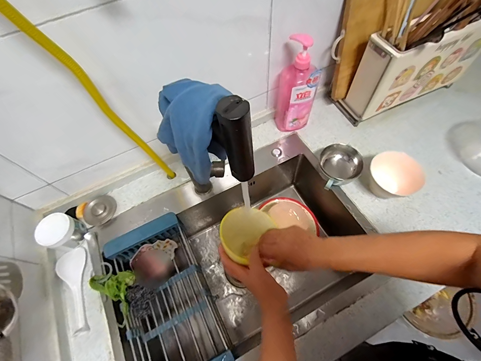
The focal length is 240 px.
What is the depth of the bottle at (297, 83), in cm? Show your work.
Edges: (309, 35), (285, 132)
Real span across the line of sight ≈ 26.3 cm
Apparent span = √((309 − 285)² + (132 − 35)²) = 100 px
Distance = focal length × real span / apparent span = 240 × 26.3 / 100 = 63.1 cm
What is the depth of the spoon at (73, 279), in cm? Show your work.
Edges: (72, 249), (74, 335)
Real span across the line of sight ≈ 19.9 cm
Apparent span = √((74 − 72)² + (335 − 249)²) = 86 px
Distance = focal length × real span / apparent span = 240 × 19.9 / 86 = 55.5 cm
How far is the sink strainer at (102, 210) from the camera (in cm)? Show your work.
Edges: (83, 210), (116, 210)
Real span across the line of sight ≈ 8.9 cm
Apparent span = 116 − 83 = 33 px
Distance = focal length × real span / apparent span = 240 × 8.9 / 33 = 64.7 cm
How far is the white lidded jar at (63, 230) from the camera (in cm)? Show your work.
Edges: (34, 231), (87, 230)
Real span across the line of sight ≈ 13.0 cm
Apparent span = √((87 − 34)² + (231 − 230)²) = 53 px
Distance = focal length × real span / apparent span = 240 × 13.0 / 53 = 58.9 cm
